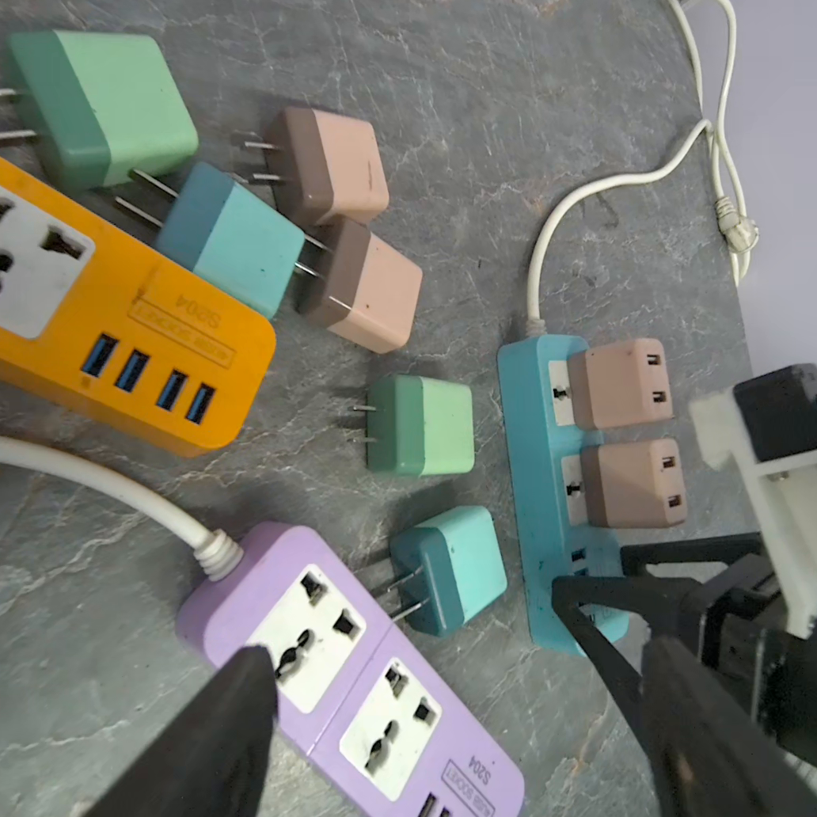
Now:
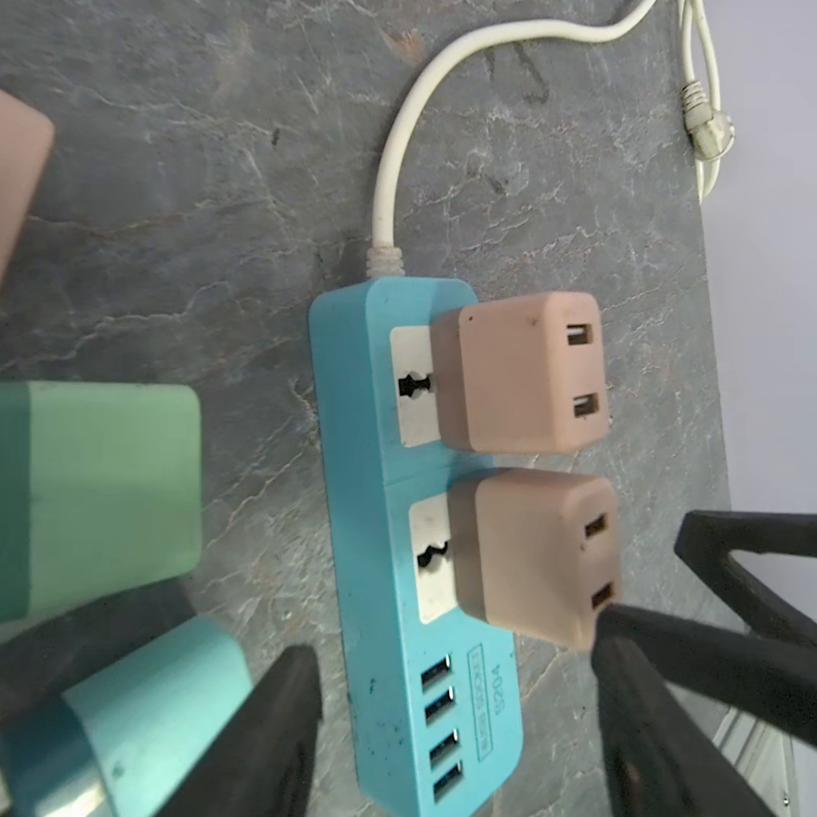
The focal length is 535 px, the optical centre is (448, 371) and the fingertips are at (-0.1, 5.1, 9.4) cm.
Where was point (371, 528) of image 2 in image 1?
[540, 472]
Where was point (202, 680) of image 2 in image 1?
[478, 523]
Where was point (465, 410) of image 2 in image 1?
[590, 404]
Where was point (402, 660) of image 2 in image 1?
[560, 547]
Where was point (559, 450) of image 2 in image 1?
[646, 421]
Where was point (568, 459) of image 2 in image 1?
[651, 429]
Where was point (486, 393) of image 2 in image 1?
[602, 394]
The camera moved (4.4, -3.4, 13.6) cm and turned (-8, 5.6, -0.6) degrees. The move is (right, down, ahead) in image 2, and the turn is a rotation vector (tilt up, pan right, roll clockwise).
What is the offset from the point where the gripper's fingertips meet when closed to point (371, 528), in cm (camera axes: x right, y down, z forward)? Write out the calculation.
Same point in image 1: (540, 472)
Lens distortion: small
Without the rotation = (540, 472) rotated by (8, -5.6, 0.6) degrees = (485, 396)
Disparity in y = 396 − 528 = -132 px
Pixels from centre = 396 − 371 = 25 px
Depth = (focal length × move down − pixels from centre × move ahead) ÷ disparity = (535 × (-3.4) − 25 × 13.6) ÷ (-132) = (-1819 − 340) ÷ (-132) = -2159 ÷ (-132) = 16.4 cm
Right of the camera ≈ -2.3 cm
Down from the camera ≈ 4.5 cm
Offset = (right, down, depth) − fingertips = (-2.3, 4.5, 16.4) − (-0.1, 5.1, 9.4) = (-2.2, -0.6, 7.0) cm
If I closed now, would that point be between the fingertips? no
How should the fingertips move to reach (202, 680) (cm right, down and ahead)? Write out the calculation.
Same point in image 1: (478, 523)
Lens distortion: small
Without the rotation = (478, 523) rotated by (8, -5.6, 0.6) degrees = (424, 445)
Disparity in y = 445 − 680 = -235 px
Pixels from centre = 445 − 371 = 74 px
Depth = (focal length × move down − pixels from centre × move ahead) ÷ disparity = (535 × (-3.4) − 74 × 13.6) ÷ (-235) = (-1819 − 1006.4) ÷ (-235) = -2825.4 ÷ (-235) = 12.0 cm
Right of the camera ≈ -5.5 cm
Down from the camera ≈ 6.5 cm
Offset = (right, down, depth) − fingertips = (-5.5, 6.5, 12.0) − (-0.1, 5.1, 9.4) = (-5.4, 1.4, 2.6) cm
If I closed now, would that point be between the fingertips? no
